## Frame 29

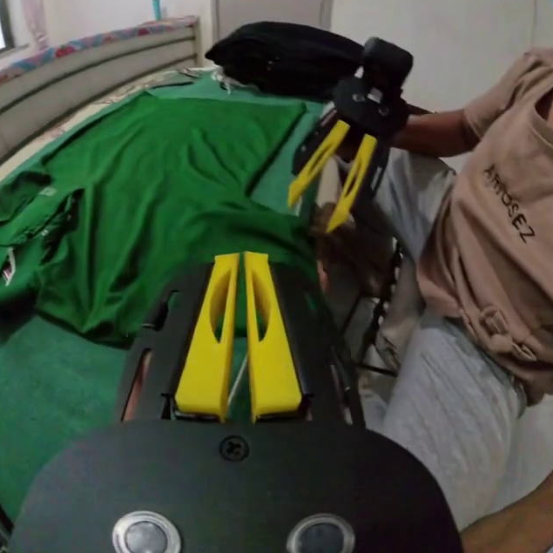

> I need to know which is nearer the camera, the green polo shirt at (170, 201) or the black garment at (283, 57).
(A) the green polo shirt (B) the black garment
A
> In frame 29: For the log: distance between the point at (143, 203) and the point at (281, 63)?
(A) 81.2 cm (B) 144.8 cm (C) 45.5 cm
A
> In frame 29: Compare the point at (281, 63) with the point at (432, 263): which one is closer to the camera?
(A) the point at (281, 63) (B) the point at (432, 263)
B
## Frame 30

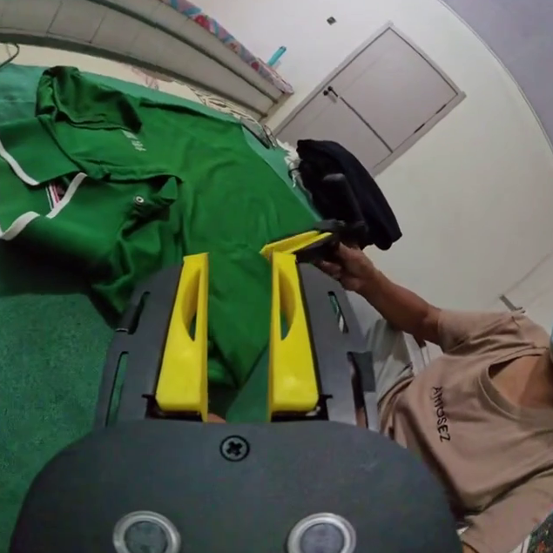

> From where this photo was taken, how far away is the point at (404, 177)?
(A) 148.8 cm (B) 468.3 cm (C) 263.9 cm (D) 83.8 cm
C
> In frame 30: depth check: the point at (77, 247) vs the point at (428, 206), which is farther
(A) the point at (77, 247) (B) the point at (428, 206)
B
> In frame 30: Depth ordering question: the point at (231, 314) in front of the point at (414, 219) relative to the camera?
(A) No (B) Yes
B
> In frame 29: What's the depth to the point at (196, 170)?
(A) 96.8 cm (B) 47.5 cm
B
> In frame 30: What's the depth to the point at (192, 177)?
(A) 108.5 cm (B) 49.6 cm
B
